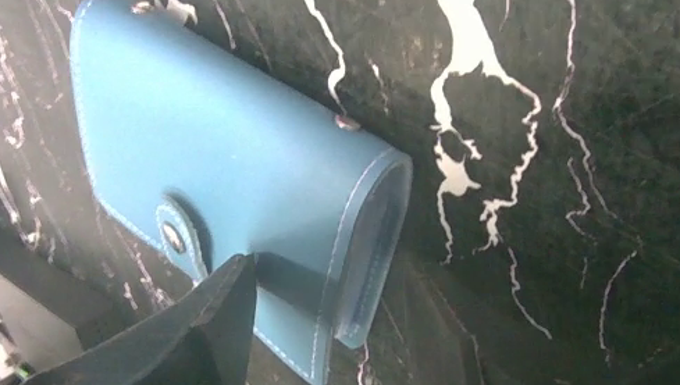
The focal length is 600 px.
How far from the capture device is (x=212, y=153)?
149mm

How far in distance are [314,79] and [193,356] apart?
81mm

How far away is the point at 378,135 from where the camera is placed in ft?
0.466

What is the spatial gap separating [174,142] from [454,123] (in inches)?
2.91

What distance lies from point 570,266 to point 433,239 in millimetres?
32

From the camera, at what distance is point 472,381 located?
78 millimetres

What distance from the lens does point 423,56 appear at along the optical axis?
12.4 cm

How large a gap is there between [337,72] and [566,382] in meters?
0.093

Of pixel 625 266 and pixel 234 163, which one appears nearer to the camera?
pixel 625 266

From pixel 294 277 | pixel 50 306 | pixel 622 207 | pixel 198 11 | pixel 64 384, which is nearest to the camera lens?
pixel 64 384

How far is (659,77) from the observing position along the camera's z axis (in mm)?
96

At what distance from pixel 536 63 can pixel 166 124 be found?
0.309ft

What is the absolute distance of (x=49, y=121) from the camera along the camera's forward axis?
0.274 metres

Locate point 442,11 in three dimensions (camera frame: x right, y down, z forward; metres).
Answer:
(0.020, -0.035, 0.116)

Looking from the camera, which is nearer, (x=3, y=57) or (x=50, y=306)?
(x=3, y=57)

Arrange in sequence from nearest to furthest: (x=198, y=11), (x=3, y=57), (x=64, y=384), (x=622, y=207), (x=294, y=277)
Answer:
(x=64, y=384) < (x=622, y=207) < (x=294, y=277) < (x=198, y=11) < (x=3, y=57)

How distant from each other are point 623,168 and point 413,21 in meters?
0.049

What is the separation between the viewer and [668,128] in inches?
3.87

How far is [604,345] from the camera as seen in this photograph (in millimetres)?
126

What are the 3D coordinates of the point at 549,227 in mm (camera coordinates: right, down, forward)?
(43, 7, 122)

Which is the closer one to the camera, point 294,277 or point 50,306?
point 294,277

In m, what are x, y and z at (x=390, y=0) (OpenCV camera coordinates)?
(0.010, -0.039, 0.123)

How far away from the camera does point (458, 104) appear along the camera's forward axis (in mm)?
124
